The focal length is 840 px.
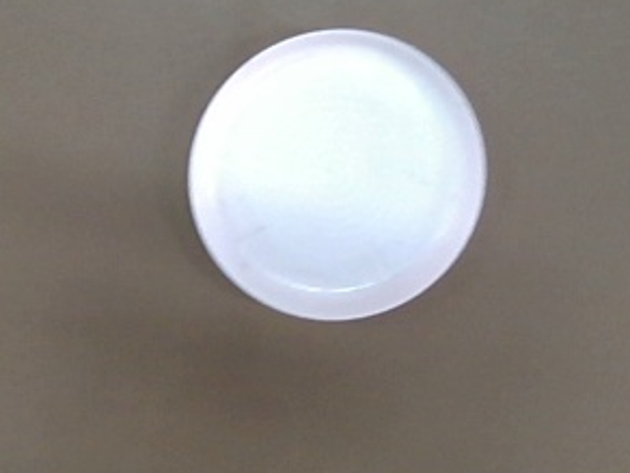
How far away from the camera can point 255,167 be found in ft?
1.783

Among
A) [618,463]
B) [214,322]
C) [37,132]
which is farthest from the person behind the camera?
[618,463]

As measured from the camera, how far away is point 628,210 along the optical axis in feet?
1.875

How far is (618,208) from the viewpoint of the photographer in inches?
22.46

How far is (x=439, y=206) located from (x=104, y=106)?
0.744ft

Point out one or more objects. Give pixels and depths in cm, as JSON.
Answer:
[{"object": "white-pink plate", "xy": [337, 176], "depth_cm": 54.9}]

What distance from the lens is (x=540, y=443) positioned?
0.602 metres

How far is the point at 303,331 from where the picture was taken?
57.2cm

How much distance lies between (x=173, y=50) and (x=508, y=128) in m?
0.220

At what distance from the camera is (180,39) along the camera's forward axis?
52.4 cm

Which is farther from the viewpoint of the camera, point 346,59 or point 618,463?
point 618,463

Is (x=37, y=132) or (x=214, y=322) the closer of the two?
(x=37, y=132)

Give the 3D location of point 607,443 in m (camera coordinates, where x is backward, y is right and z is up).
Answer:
(-0.606, 0.200, -0.143)

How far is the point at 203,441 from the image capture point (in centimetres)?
58.3

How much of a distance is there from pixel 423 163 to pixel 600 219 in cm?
12.3

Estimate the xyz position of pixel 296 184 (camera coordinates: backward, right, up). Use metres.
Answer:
(-0.548, -0.013, 0.034)

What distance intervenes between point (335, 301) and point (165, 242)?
0.119 meters

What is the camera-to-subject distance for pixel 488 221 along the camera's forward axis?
565mm
